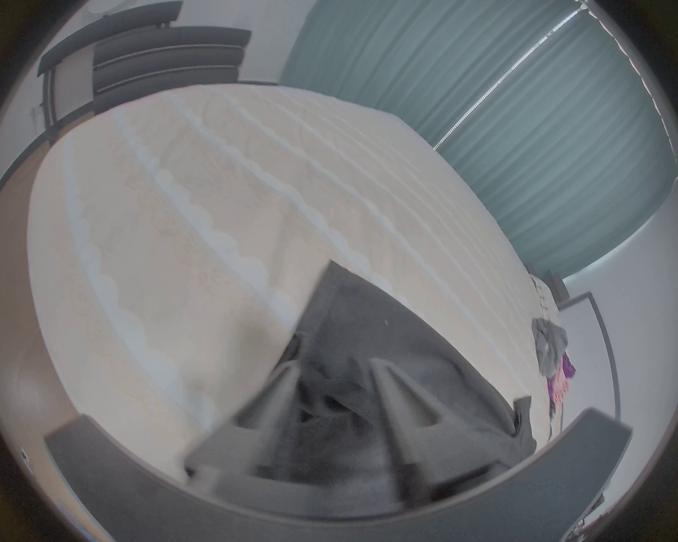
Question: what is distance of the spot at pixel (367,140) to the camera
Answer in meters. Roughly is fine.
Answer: 0.34 meters.

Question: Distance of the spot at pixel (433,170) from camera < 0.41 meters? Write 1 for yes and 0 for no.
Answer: 0

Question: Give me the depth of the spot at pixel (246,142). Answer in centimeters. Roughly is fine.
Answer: 17 centimeters.

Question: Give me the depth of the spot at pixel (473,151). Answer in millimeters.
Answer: Maybe 1008 millimeters.

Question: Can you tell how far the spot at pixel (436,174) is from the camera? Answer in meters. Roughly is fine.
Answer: Roughly 0.52 meters from the viewpoint.

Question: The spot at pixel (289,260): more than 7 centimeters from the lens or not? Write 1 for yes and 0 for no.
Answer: 1

